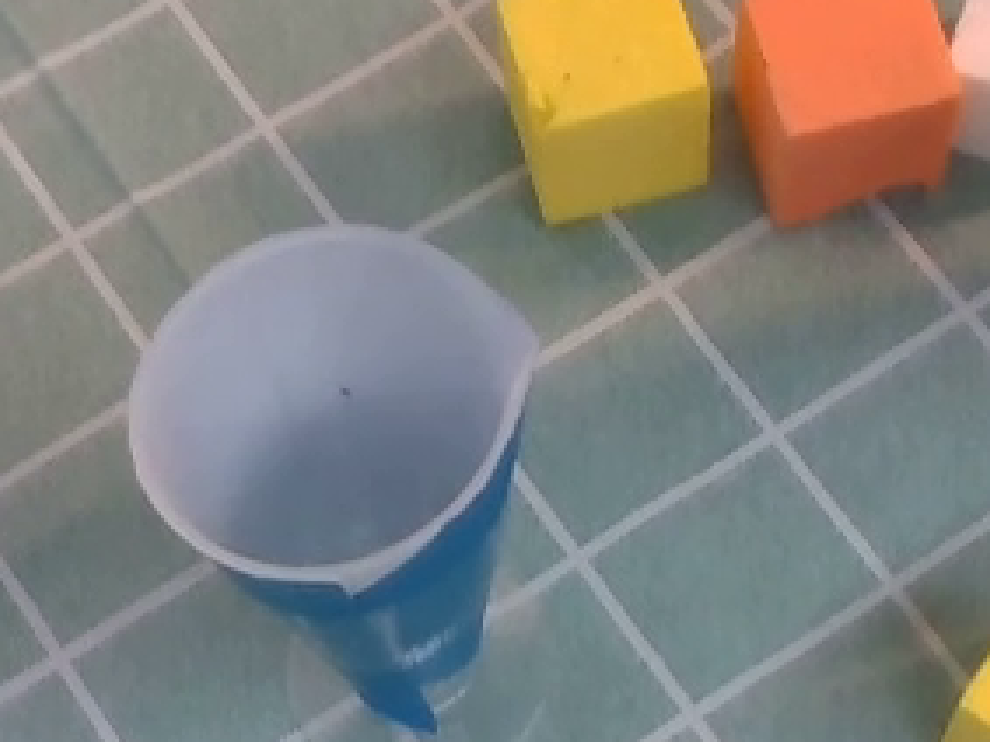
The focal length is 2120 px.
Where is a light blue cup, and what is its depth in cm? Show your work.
Pixel: (327, 407)
Edges: (243, 587), (503, 299)
Size in the image = sqrt((503 - 243)^2 + (587 - 299)^2) = 388 px
Physical size: about 5.6 cm
Depth = focal length * physical size / size in the image = 2120 * 5.6 / 388 = 30.6 cm
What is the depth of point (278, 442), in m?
0.337
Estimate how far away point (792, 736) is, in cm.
40.9
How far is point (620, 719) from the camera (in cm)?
41.0
